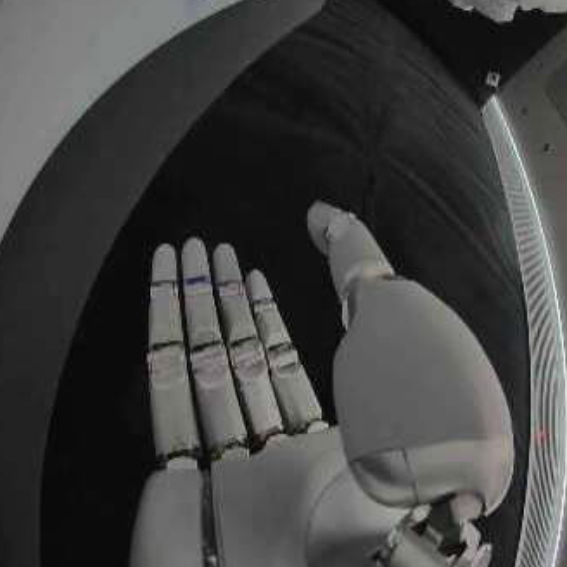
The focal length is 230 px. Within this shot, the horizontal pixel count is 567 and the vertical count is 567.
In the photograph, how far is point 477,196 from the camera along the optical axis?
105.6 cm

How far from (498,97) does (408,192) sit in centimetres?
215.0

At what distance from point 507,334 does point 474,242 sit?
17.76 inches

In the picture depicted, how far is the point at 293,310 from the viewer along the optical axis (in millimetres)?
565

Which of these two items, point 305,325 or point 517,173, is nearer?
point 305,325

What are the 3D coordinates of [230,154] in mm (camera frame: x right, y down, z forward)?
(-156, -289, 626)

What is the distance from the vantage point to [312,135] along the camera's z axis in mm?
740

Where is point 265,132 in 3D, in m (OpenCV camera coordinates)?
(-0.068, -0.379, 0.685)

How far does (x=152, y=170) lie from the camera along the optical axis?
0.254 meters

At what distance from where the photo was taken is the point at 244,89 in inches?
28.06

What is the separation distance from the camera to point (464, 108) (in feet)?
4.600

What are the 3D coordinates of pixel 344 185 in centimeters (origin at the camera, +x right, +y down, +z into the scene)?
(19.5, -26.1, 72.7)

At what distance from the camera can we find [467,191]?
40.17 inches

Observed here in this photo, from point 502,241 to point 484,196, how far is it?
0.266 meters

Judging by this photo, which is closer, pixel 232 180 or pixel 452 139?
pixel 232 180

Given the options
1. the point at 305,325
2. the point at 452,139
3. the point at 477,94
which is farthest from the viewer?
the point at 477,94

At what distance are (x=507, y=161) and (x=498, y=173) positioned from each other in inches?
7.70

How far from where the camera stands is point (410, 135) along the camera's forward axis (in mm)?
950

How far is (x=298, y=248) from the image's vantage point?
615 mm

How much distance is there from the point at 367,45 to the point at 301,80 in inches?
28.42

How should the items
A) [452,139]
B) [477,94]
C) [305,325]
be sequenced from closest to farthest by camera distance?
[305,325] → [452,139] → [477,94]

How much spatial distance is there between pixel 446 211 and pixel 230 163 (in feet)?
3.083

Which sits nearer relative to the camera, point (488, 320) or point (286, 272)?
point (286, 272)
